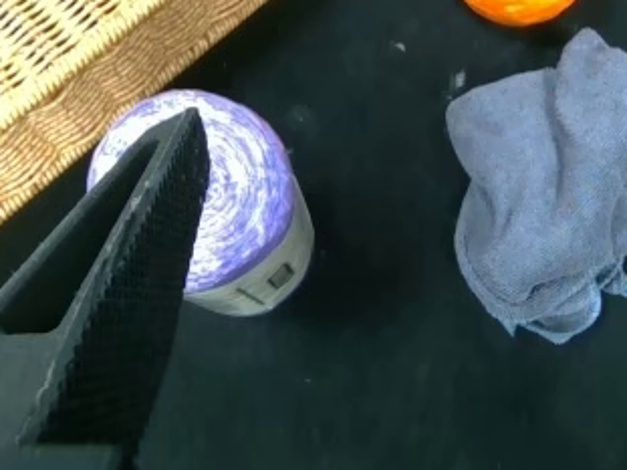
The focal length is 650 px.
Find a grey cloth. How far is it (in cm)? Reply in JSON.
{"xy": [557, 128], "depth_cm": 27.6}
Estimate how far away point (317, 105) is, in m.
0.322
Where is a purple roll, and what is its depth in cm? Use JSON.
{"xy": [253, 249], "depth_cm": 19.3}
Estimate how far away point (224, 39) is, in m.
0.329
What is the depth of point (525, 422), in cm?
28.4
